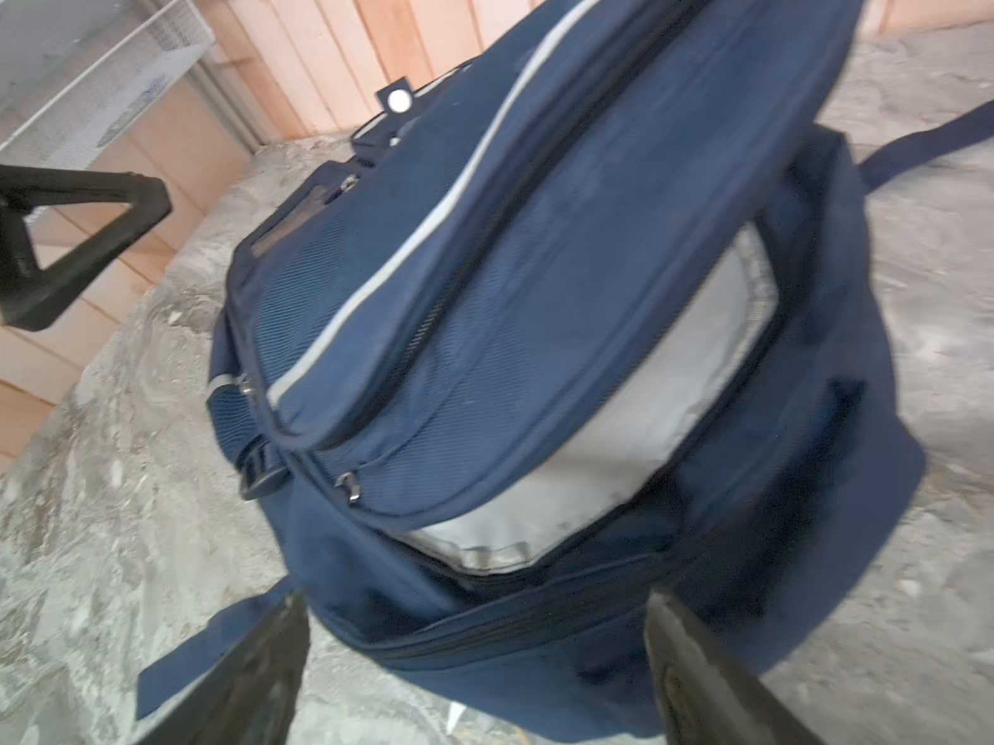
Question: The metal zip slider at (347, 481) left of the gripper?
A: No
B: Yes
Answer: B

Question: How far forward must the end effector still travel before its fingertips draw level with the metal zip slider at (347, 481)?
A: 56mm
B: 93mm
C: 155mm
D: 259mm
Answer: A

